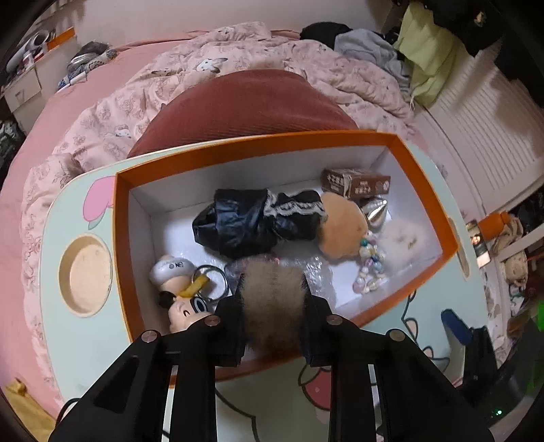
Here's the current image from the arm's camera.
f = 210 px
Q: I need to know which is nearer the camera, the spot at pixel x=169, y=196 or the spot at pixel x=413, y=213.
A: the spot at pixel x=169, y=196
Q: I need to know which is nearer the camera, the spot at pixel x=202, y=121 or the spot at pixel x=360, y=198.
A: the spot at pixel x=360, y=198
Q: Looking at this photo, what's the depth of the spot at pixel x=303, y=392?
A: roughly 12.9 centimetres
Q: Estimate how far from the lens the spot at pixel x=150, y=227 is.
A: roughly 15.3 centimetres
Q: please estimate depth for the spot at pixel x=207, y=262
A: roughly 15.7 centimetres
